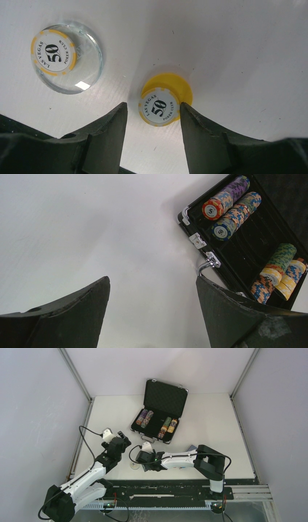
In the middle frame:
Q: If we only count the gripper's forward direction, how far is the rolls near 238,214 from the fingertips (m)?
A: 0.178 m
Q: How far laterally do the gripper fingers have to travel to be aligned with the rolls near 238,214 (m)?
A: Right by 0.163 m
